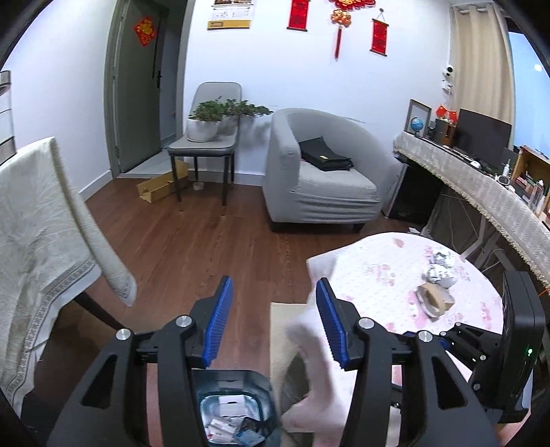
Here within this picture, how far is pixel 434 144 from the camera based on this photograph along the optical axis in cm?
101.7

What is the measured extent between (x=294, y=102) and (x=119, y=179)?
5.737 feet

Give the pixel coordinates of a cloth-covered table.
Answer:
(38,220)

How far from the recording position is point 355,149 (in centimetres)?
123.8

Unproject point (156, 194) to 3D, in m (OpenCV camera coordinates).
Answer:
(-0.848, -0.242, 1.357)

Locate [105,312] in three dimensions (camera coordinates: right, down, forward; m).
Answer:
(-0.500, 0.252, 0.440)

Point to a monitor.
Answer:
[481, 138]

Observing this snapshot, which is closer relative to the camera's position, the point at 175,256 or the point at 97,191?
the point at 175,256

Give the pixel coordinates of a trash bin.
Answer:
(230, 413)

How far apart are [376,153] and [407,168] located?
1.426 feet

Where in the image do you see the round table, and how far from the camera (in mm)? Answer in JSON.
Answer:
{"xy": [385, 265], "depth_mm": 331}

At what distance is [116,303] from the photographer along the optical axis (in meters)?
0.693

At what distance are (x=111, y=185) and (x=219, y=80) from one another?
135.3 cm

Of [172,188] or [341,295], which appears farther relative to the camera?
[172,188]

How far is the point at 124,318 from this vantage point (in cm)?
64.7

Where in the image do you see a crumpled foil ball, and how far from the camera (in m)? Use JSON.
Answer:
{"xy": [440, 273], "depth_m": 0.264}

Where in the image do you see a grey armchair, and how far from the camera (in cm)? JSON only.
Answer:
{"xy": [320, 175], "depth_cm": 106.5}

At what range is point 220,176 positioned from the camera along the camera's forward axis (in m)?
1.670

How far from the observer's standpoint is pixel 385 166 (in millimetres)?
1021

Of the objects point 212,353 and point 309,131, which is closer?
point 212,353

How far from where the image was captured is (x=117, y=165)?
1.667m

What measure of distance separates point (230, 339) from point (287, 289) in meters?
0.339

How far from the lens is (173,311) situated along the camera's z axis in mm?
735
